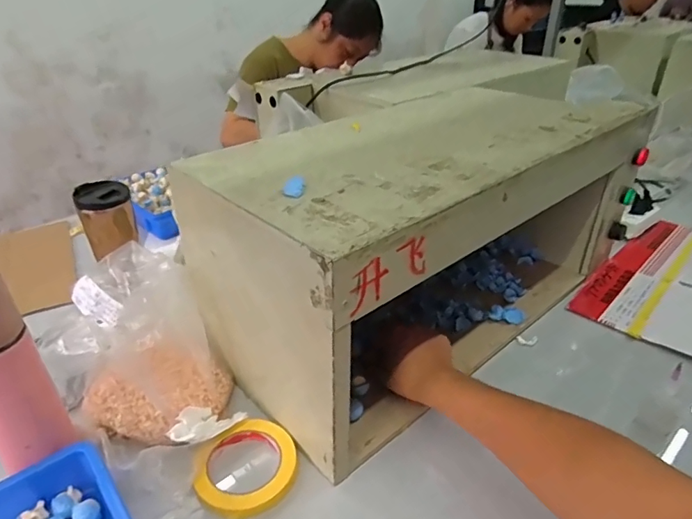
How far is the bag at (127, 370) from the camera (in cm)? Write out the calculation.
Edge pixels: (95, 265), (181, 452)
True span ≈ 24.9 cm
Span in the image = √((181 - 95)² + (452 - 265)²) = 206 px
Focal length ≈ 480 px
Depth = focal length · true span / span in the image = 480 · 24.9 / 206 = 58.0 cm
